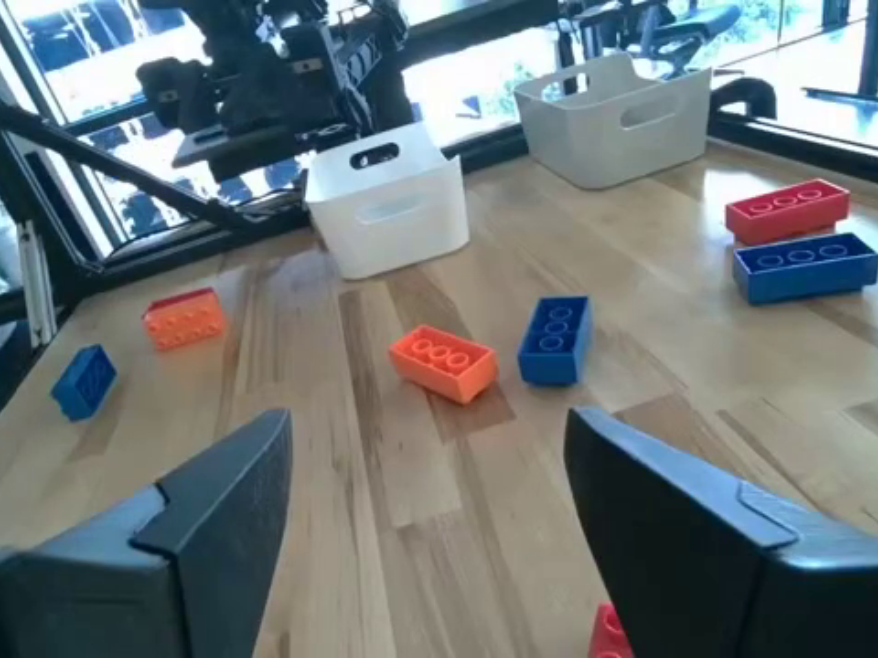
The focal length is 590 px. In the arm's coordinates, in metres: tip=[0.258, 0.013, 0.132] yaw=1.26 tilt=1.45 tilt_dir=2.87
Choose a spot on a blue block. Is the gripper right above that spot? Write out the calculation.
Blue block: at (816, 265)
Going straight down, the gripper lands: below the picture
Gap right in the picture ~ 0.209 m
Gap up in the picture ~ 0.222 m
Picture right, in the arm's axes = (cos(yaw), sin(yaw)) = (cos(1.26), sin(1.26)) = (0.306, 0.952)
Picture up, in the arm's axes = (-sin(yaw), cos(yaw)) = (-0.952, 0.306)
Move = gap right * picture right + gap up * picture up = 0.209 * (0.306, 0.952) + 0.222 * (-0.952, 0.306) = (-0.147, 0.267) m
New position = tip + move = (0.258, 0.013) + (-0.147, 0.267) = (0.111, 0.280) m
Length of the move = sqrt((-0.147)**2 + 0.267**2) = 0.305 m
Lined up (within 0.02 m)? 0.305 >= 0.02, so no
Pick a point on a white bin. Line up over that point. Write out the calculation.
White bin: at (386, 207)
Going straight down, the gripper lands: below the picture
Gap right in the picture ~ -0.027 m
Gap up in the picture ~ 0.409 m
Picture right, in the arm's axes = (cos(yaw), sin(yaw)) = (cos(1.26), sin(1.26)) = (0.306, 0.952)
Picture up, in the arm's axes = (-sin(yaw), cos(yaw)) = (-0.952, 0.306)
Move = gap right * picture right + gap up * picture up = -0.027 * (0.306, 0.952) + 0.409 * (-0.952, 0.306) = (-0.398, 0.099) m
New position = tip + move = (0.258, 0.013) + (-0.398, 0.099) = (-0.140, 0.112) m
Length of the move = sqrt((-0.398)**2 + 0.099**2) = 0.410 m
Lined up before moving (within 0.02 m)? 0.410 >= 0.02, so no
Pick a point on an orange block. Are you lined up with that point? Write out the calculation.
Orange block: at (450, 364)
Going straight down, the gripper lands: below the picture
Gap right in the picture ~ -0.003 m
Gap up in the picture ~ 0.214 m
Picture right, in the arm's axes = (cos(yaw), sin(yaw)) = (cos(1.26), sin(1.26)) = (0.306, 0.952)
Picture up, in the arm's axes = (-sin(yaw), cos(yaw)) = (-0.952, 0.306)
Move = gap right * picture right + gap up * picture up = -0.003 * (0.306, 0.952) + 0.214 * (-0.952, 0.306) = (-0.205, 0.063) m
New position = tip + move = (0.258, 0.013) + (-0.205, 0.063) = (0.053, 0.076) m
Length of the move = sqrt((-0.205)**2 + 0.063**2) = 0.214 m
Lined up (within 0.02 m)? 0.214 >= 0.02, so no
